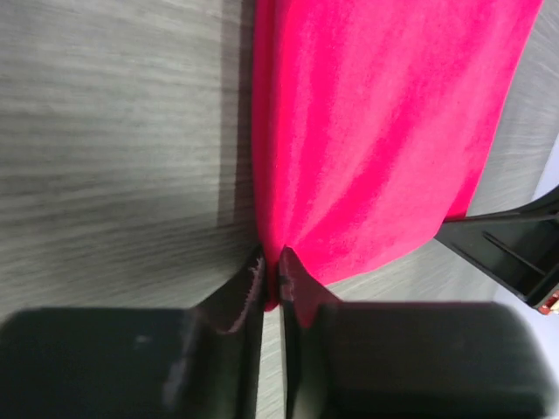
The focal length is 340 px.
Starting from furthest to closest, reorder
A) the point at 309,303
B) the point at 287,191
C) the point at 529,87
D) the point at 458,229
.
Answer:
the point at 529,87
the point at 458,229
the point at 287,191
the point at 309,303

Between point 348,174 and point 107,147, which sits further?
point 348,174

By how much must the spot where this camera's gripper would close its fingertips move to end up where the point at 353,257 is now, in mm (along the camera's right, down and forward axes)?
(43, 7, 37)

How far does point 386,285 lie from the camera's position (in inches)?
10.28

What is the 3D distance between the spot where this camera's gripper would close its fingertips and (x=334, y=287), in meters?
0.073

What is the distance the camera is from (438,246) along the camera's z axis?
313 mm

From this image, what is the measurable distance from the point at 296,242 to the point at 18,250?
97mm

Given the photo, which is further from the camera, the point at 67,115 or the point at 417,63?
the point at 417,63

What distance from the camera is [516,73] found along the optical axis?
0.299m

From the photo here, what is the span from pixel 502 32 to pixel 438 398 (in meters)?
0.270

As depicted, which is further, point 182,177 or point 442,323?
point 182,177

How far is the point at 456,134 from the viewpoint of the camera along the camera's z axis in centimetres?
22.7

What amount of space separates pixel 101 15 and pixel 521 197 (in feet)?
1.860

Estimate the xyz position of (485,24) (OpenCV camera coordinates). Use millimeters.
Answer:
(122, -112, 202)

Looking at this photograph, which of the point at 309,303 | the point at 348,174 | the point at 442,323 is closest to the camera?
the point at 442,323

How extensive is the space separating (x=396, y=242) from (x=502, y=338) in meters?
0.194

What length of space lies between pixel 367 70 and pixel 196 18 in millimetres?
77

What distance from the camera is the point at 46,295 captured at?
0.097 metres

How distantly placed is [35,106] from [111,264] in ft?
0.163

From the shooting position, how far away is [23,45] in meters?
0.076

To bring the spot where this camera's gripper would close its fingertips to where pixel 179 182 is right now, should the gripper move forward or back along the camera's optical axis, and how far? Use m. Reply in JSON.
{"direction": "back", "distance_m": 0.035}

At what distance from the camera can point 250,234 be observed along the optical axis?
14.4 cm

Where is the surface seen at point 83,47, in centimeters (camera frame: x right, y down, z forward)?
(-4.9, -4.1, 8.4)

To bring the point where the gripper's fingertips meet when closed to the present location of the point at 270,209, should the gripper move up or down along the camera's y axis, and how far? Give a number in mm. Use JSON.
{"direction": "up", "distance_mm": 19}

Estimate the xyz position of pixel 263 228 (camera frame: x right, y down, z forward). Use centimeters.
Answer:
(-0.7, 0.7, 13.8)

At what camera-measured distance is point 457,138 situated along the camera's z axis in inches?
9.06

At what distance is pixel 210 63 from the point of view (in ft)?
0.353
